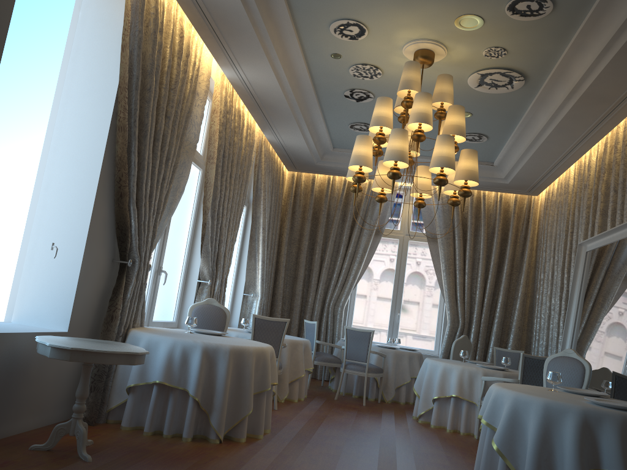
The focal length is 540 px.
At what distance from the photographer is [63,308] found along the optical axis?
4.63 meters

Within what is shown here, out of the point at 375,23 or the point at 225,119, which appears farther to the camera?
the point at 225,119

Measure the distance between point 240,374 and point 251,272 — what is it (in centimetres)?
489

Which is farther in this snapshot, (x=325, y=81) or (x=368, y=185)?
(x=368, y=185)

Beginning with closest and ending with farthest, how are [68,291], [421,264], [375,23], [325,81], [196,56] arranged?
[68,291], [375,23], [196,56], [325,81], [421,264]

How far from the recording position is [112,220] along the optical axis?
510 centimetres

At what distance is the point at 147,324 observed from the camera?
645 cm

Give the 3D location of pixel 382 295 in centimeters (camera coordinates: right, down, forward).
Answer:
(222, 195, 1736)

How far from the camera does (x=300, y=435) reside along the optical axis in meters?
5.43

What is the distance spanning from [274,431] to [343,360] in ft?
12.3

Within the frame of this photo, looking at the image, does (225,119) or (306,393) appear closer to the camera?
(225,119)

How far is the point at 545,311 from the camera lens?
30.1 ft

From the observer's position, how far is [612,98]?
610 cm

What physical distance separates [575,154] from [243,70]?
196 inches

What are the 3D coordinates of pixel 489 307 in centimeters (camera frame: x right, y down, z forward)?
(331, 136, 1021)

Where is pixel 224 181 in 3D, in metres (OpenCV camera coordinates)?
(-1.23, -0.74, 7.51)

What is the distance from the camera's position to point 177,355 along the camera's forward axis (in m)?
4.72

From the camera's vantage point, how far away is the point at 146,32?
16.9ft

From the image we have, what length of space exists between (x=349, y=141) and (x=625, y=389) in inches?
235

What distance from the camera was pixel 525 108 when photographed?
7.30m

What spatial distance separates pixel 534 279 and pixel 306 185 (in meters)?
4.86

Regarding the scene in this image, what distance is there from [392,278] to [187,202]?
10.8 meters

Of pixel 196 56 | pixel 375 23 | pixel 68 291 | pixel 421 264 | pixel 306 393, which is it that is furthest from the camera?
pixel 421 264
